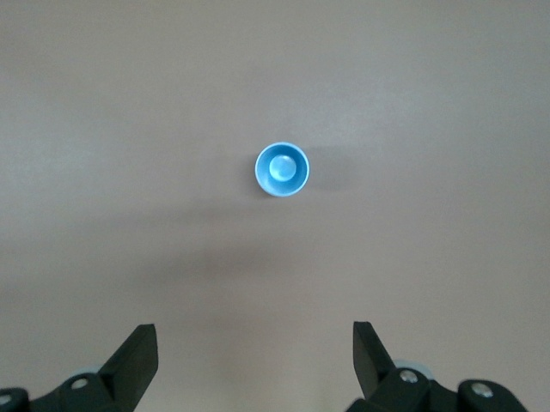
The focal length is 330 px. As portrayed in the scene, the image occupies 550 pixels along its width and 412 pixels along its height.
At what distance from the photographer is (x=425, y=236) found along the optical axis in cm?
59.9

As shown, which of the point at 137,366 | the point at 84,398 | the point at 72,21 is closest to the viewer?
the point at 84,398

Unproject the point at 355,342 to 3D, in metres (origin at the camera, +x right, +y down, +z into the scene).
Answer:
(0.035, 0.061, 0.149)

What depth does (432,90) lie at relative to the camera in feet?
1.85

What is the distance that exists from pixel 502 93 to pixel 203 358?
0.73 m

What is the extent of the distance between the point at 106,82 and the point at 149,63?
0.08 m

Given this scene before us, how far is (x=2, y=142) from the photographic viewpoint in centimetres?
60.6

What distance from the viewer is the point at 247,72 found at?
571 millimetres

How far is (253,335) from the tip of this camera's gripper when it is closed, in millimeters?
513

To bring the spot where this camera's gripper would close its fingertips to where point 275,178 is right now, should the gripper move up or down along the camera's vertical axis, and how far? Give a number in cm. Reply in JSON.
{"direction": "up", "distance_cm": 10.9}

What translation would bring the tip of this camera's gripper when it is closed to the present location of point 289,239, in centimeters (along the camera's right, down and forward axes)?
(3.3, 0.0, 44.7)

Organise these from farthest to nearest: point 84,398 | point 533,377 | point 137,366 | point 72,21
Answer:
1. point 533,377
2. point 72,21
3. point 137,366
4. point 84,398

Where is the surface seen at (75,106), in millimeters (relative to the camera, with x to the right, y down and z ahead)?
(-363, -181, 592)

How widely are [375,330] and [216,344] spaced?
307mm

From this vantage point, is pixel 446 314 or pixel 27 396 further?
pixel 446 314

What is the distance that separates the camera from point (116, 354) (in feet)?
0.40

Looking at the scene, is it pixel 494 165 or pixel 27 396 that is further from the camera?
pixel 494 165

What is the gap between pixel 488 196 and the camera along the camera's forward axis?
0.58 m

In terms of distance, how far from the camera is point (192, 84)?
1.895ft

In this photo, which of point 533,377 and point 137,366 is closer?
point 137,366

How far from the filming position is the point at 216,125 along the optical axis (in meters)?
0.59

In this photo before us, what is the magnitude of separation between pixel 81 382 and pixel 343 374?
63.6cm

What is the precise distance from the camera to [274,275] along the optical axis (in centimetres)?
62.2

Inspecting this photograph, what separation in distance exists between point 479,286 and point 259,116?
0.51 metres

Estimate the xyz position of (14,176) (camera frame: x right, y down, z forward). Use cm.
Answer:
(-49.1, -5.8, 61.4)

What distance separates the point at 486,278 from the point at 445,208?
0.512 feet

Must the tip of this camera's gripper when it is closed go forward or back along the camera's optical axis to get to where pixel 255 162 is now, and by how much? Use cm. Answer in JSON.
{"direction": "forward", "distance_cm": 42.9}
